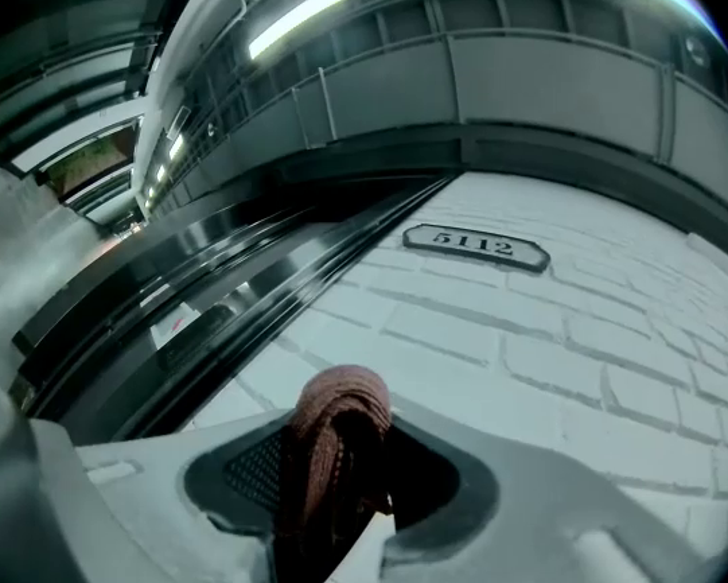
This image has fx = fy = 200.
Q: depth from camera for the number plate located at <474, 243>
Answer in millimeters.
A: Its depth is about 355 millimeters.
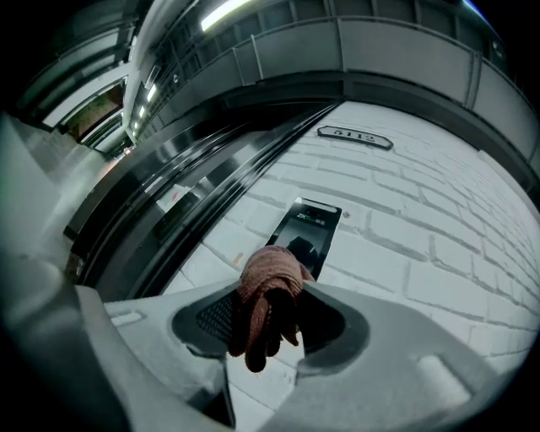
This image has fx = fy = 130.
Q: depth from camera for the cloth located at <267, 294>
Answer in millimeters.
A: Its depth is about 76 millimeters.
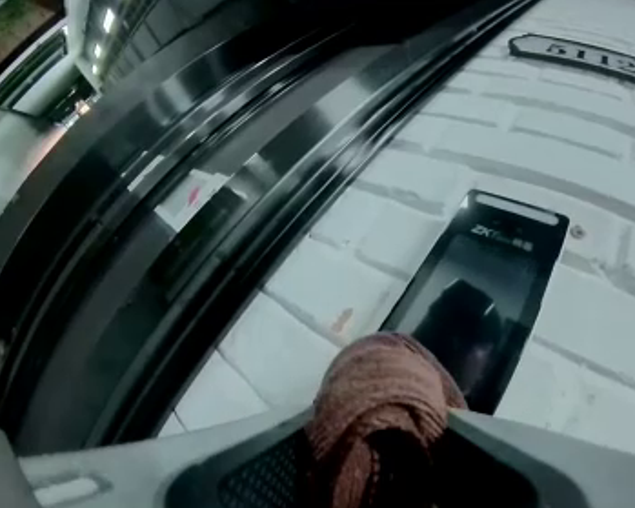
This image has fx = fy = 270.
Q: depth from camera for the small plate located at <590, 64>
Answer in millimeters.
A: Its depth is about 222 millimeters.
